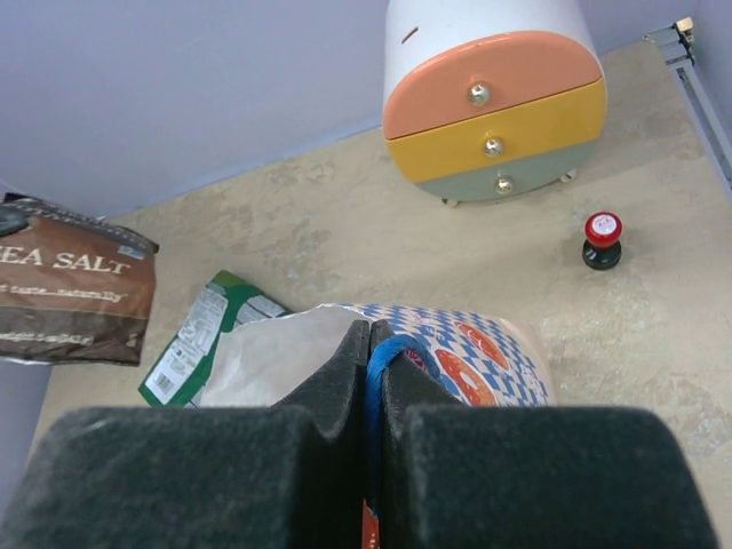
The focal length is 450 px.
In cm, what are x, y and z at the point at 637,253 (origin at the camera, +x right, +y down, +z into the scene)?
(30.4, -3.1, 51.3)

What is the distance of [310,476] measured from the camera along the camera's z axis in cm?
4.1

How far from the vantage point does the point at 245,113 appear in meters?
0.74

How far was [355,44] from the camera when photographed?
63.4 cm

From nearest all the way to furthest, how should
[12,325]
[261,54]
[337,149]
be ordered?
[12,325] → [261,54] → [337,149]

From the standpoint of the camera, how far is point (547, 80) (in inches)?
16.36

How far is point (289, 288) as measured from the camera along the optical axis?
0.69 m

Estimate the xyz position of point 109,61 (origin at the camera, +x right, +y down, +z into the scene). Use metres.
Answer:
(-0.388, -0.321, 0.649)

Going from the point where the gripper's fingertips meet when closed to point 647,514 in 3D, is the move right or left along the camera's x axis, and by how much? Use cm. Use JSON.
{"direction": "right", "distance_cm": 1.9}

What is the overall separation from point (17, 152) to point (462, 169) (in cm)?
81.0

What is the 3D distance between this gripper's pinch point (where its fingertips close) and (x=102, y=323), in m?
0.36

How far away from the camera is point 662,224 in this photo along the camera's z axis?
0.51m

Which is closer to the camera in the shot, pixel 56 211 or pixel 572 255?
pixel 56 211

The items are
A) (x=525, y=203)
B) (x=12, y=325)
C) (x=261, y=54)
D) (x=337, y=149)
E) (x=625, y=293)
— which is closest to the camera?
(x=12, y=325)

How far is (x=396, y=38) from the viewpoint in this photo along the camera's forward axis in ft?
1.56

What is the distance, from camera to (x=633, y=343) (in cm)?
48.0

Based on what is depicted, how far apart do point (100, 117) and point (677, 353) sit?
891mm

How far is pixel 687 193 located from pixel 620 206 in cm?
7.1

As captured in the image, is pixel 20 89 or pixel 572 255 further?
pixel 20 89

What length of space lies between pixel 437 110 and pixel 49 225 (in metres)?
0.41

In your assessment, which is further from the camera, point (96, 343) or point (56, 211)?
point (56, 211)

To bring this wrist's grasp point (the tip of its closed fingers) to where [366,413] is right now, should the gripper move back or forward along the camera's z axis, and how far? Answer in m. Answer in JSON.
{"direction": "back", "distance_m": 0.075}

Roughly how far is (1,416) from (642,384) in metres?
0.99

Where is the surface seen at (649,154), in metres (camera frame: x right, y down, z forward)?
(0.343, -0.156, 0.553)

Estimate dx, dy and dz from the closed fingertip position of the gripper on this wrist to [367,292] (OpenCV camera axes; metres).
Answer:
(-0.007, 0.001, 0.487)

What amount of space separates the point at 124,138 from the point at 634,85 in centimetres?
81.4

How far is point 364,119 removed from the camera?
75.4 cm
